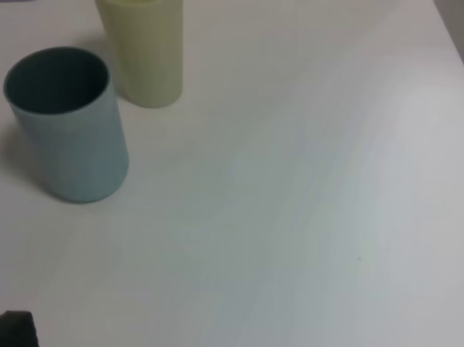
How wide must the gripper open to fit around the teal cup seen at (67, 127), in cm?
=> 6.3 centimeters.
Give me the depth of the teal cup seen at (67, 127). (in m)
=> 0.352 meters.
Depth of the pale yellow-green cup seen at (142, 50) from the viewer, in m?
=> 0.431 meters.
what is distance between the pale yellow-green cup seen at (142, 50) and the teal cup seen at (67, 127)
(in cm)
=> 11.2 centimeters.
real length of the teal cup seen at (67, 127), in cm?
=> 11.3 centimeters.
